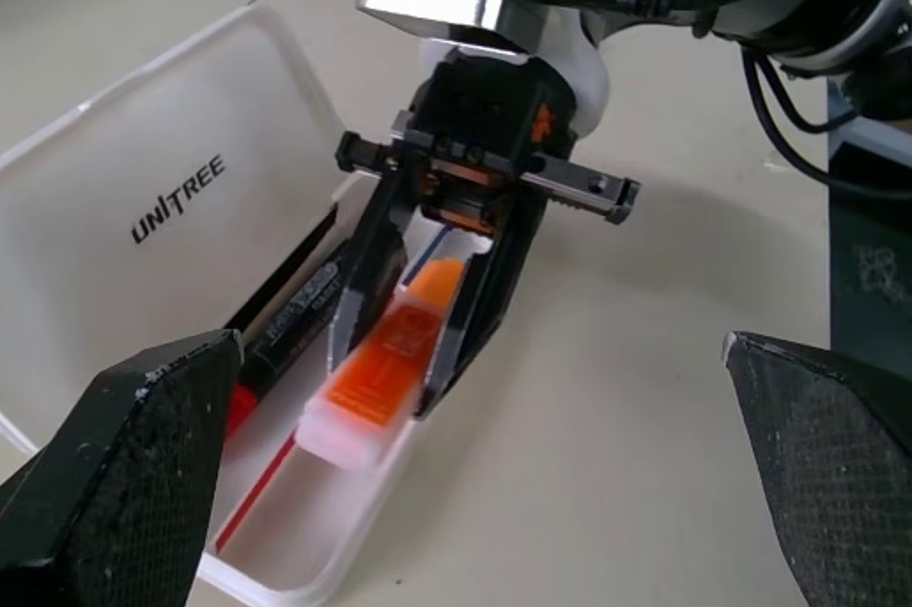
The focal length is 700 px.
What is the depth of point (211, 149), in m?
0.274
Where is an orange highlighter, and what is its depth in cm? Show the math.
Pixel: (365, 406)
Edge pixels: (363, 340), (421, 384)
Apparent size = √((421 - 363)² + (384 - 340)²) = 73 px
Real size ≈ 2.4 cm
Depth = focal length × real size / apparent size = 700 × 2.4 / 73 = 23.0 cm
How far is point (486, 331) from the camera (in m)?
0.221
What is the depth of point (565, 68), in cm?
22.6
